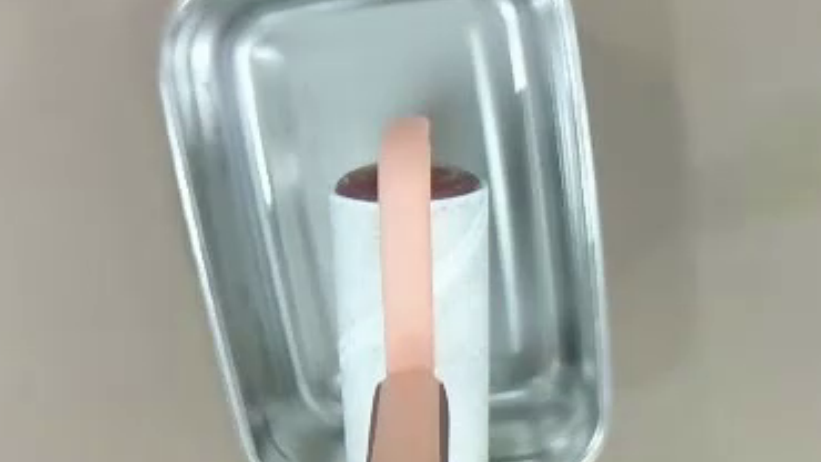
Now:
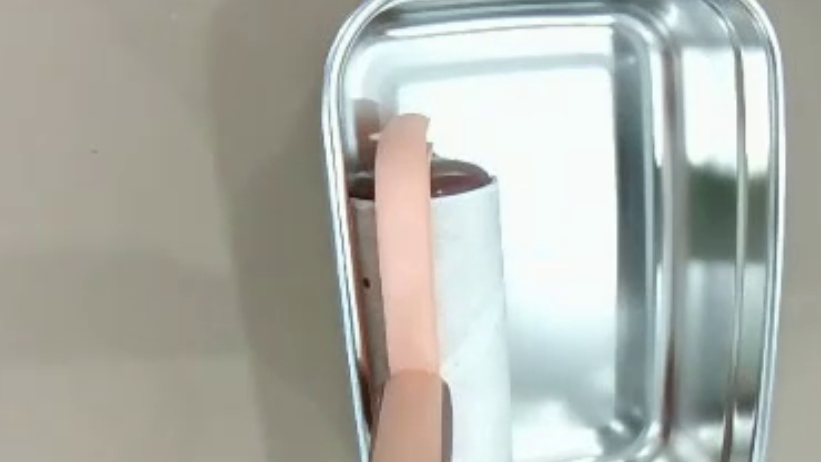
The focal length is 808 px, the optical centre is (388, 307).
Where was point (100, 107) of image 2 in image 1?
[70, 103]
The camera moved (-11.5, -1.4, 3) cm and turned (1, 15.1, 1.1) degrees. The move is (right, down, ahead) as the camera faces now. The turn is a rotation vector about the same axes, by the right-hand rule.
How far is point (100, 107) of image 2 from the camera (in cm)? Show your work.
In image 1: (70, 103)
Lens distortion: too large to triangulate
Depth by eye ≈ 22.3 cm
